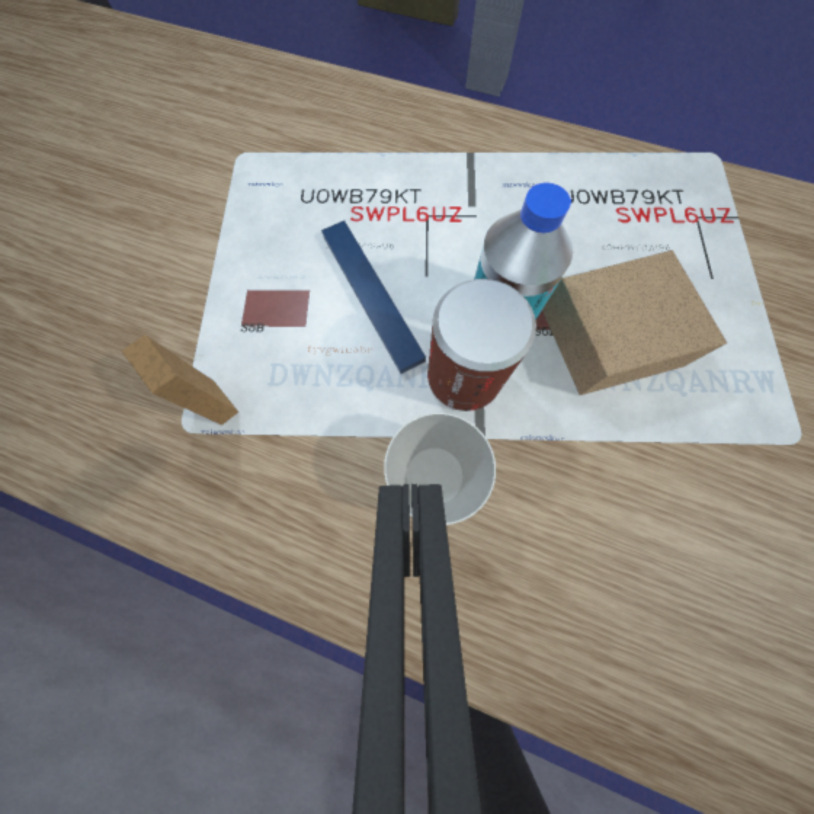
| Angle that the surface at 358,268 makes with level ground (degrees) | 0 |
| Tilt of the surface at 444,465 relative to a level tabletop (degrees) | 0 |
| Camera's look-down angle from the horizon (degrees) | 73 |
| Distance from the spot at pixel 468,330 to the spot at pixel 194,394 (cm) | 22.1 |
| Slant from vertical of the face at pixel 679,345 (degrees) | 90 |
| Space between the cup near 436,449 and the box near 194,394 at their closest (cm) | 15.9 |
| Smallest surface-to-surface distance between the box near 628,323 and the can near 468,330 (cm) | 6.5 |
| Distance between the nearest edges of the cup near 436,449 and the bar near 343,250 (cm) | 7.2 |
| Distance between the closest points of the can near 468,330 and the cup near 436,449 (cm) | 2.5 |
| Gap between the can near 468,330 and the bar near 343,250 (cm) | 0.5 |
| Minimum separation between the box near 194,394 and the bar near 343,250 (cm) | 15.8 |
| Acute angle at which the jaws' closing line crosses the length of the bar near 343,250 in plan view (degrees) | 63 |
